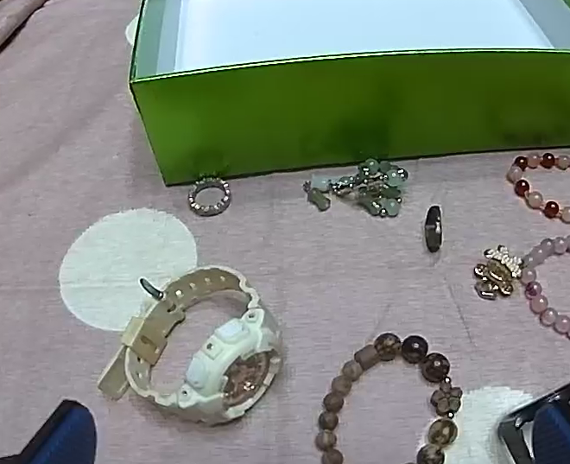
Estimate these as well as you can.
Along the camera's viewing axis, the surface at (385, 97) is 0.24 metres out.
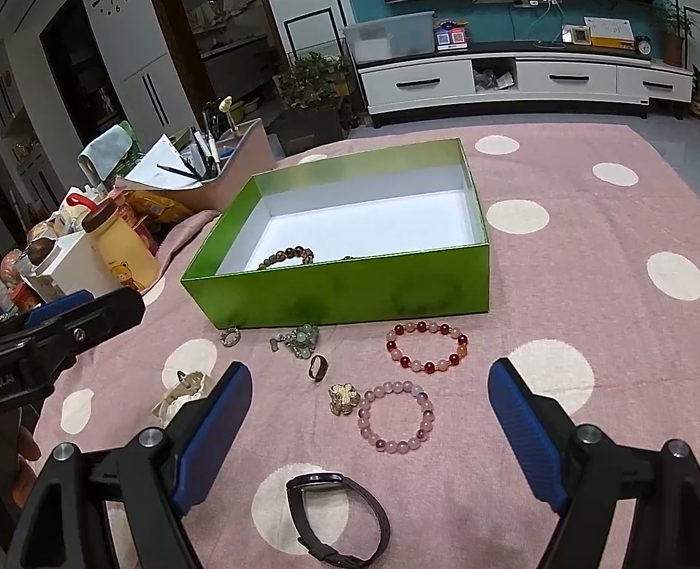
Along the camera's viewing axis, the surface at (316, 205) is 0.47 metres out.
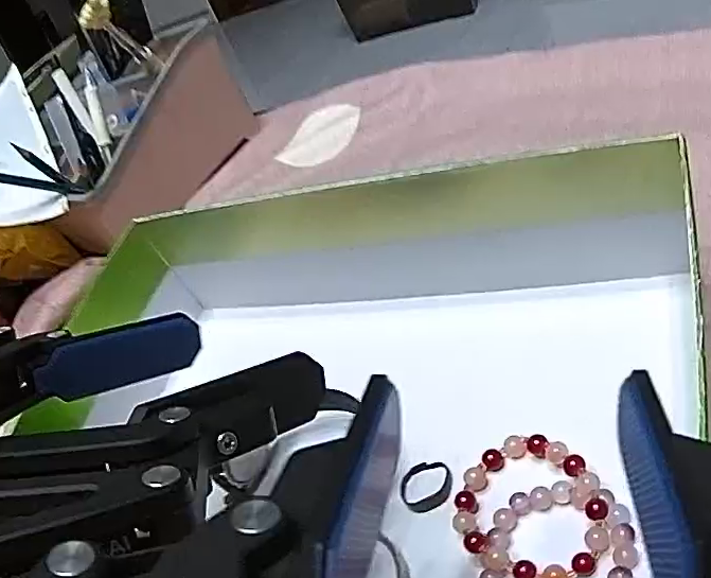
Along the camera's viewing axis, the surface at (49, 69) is 0.55 metres out.
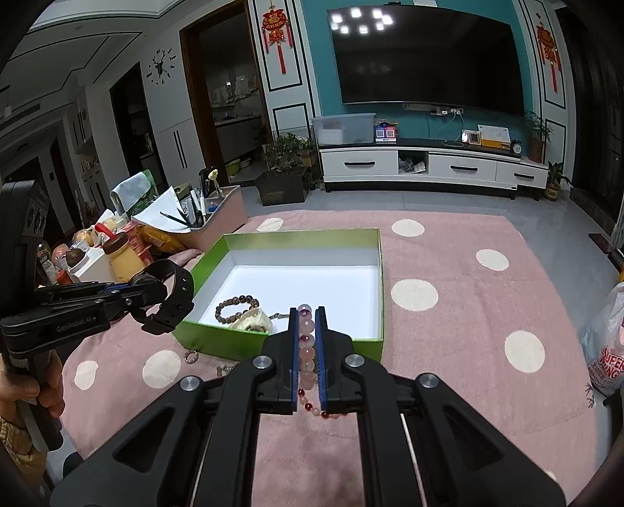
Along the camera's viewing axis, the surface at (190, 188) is 0.63 metres out.
